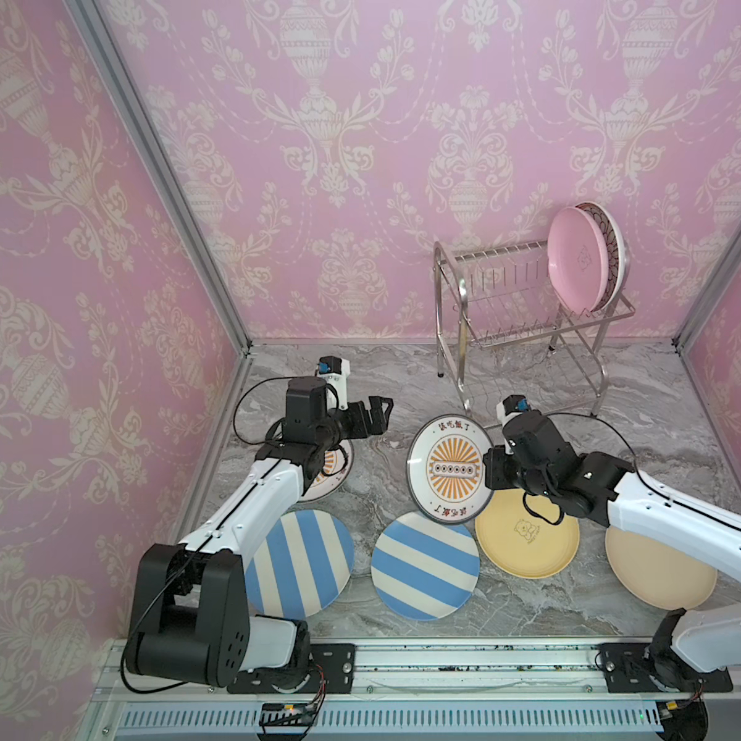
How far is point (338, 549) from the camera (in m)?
0.88
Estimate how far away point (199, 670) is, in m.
0.42
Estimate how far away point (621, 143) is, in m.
0.87
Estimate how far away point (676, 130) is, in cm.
85.1
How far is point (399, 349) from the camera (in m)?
1.22
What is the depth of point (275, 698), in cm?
73.4
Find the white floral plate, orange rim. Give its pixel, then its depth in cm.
(616, 243), 76.7 cm
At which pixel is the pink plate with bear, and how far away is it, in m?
(570, 249), 0.889 m
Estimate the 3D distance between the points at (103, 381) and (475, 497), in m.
0.66
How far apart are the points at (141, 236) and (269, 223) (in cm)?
24.8
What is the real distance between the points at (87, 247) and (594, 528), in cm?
102.1
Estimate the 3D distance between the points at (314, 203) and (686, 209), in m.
0.79
